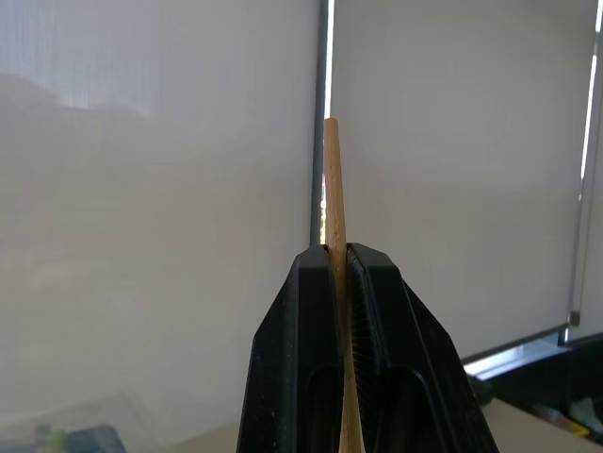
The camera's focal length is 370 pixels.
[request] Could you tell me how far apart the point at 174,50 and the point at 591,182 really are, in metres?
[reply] Around 1.256m.
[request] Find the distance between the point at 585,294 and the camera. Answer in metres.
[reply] Somewhere near 1.228m.
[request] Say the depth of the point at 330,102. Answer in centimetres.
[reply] Maybe 67.6cm.
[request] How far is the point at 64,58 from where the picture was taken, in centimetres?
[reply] I'd estimate 46.4cm.
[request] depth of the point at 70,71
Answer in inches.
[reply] I'd say 18.6in.
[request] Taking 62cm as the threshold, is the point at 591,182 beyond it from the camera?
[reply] yes
